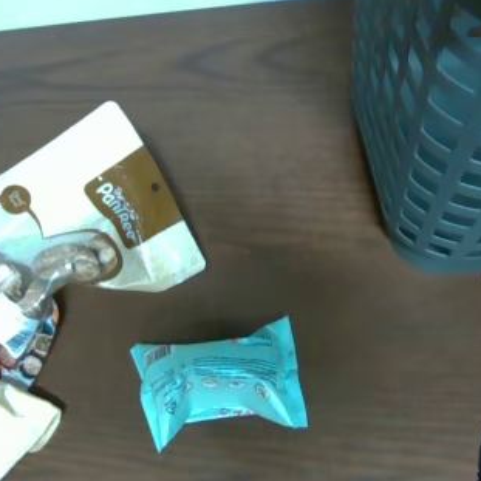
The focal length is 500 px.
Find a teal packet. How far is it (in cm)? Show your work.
Location: (215, 379)
Endpoints: (142, 400), (297, 372)
Apparent span = sqrt((297 - 142)^2 + (400 - 372)^2) = 158 px
Physical span ≈ 11.2 cm
Depth = focal length * physical span / apparent span = 500 * 11.2 / 158 = 35.4 cm
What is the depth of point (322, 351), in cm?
38.7
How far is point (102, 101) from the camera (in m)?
0.556
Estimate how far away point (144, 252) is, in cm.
42.4
